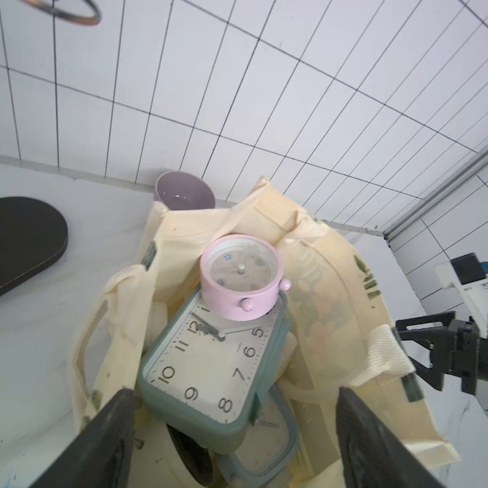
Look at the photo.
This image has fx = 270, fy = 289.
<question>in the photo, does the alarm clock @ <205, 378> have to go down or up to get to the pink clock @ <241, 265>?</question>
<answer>Up</answer>
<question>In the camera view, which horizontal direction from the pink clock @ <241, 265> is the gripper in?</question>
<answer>Left</answer>
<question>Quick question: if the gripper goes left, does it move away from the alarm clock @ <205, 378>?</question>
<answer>Nope</answer>
